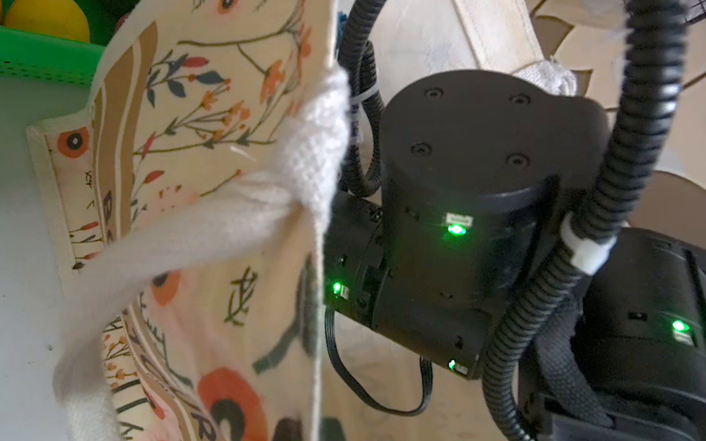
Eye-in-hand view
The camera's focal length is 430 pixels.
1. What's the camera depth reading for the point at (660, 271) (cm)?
17.6
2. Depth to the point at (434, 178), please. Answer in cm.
12.1
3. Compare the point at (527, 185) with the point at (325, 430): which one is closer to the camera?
point at (325, 430)
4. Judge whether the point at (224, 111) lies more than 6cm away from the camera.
Yes.
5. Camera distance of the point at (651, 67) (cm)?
8.5
